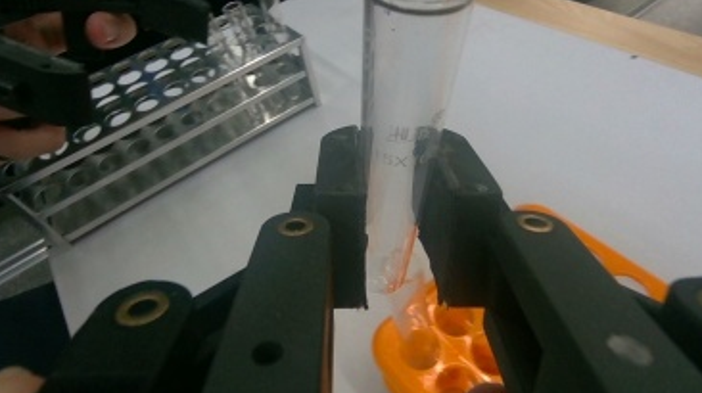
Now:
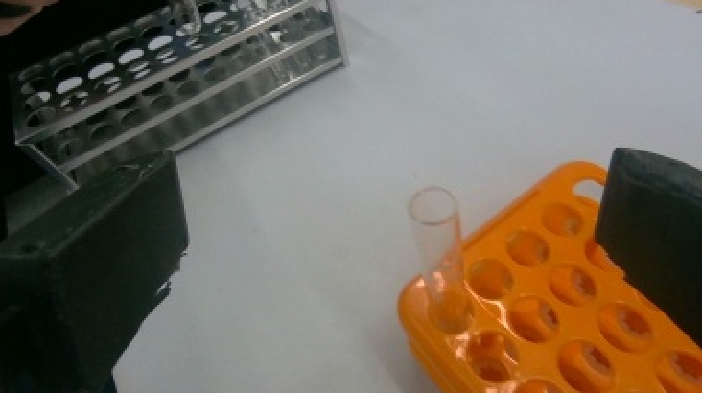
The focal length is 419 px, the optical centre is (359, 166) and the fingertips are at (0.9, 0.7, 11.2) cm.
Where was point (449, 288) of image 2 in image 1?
[417, 327]
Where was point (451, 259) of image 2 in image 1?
[417, 307]
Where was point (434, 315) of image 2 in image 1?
[405, 353]
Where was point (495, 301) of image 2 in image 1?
[459, 337]
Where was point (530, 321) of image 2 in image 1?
[489, 353]
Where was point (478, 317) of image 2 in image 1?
[444, 351]
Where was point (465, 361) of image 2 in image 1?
out of view
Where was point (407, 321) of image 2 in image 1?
[381, 360]
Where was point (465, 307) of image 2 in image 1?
[432, 343]
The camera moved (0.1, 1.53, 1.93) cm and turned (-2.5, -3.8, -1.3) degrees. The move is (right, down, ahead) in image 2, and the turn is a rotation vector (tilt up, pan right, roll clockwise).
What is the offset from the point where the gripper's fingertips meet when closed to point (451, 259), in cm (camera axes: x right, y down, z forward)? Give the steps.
Match in image 1: (417, 307)
Lens distortion: small
Corrected for the turn = (417, 307) rotated by (2.5, 3.8, 1.3) degrees = (442, 290)
Parallax in y = 290 - 259 = 31 px
Pixels from centre = 290 - 166 = 124 px
Depth = (focal length · move down - pixels from centre · move ahead) / parallax = (419 · 1.53 - 124 · 1.93) / 31 = (641.07 - 239.32) / 31 = 401.75 / 31 = 13.0 cm
Right of the camera = (x - centre x) · depth / focal length = (451 - 359) · 13.0 / 419 = 2.9 cm
Down from the camera = (y - centre y) · depth / focal length = (259 - 166) · 13.0 / 419 = 2.9 cm
Offset = (right, down, depth) - fingertips = (2.9, 2.9, 13.0) - (0.9, 0.7, 11.2) = (2.0, 2.2, 1.8) cm
If I closed now, would that point be between the fingertips? no
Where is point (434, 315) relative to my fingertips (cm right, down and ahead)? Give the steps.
Match in image 1: (405, 353)
Lens distortion: small
Corrected for the turn = (405, 353) rotated by (2.5, 3.8, 1.3) degrees = (428, 334)
Parallax in y = 334 - 315 = 19 px
Pixels from centre = 334 - 166 = 168 px
Depth = (focal length · move down - pixels from centre · move ahead) / parallax = (419 · 1.53 - 168 · 1.93) / 19 = (641.07 - 324.24) / 19 = 316.83 / 19 = 16.7 cm
Right of the camera = (x - centre x) · depth / focal length = (434 - 359) · 16.7 / 419 = 3.0 cm
Down from the camera = (y - centre y) · depth / focal length = (315 - 166) · 16.7 / 419 = 5.9 cm
Offset = (right, down, depth) - fingertips = (3.0, 5.9, 16.7) - (0.9, 0.7, 11.2) = (2.1, 5.2, 5.5) cm
If I closed now, would that point be between the fingertips? no
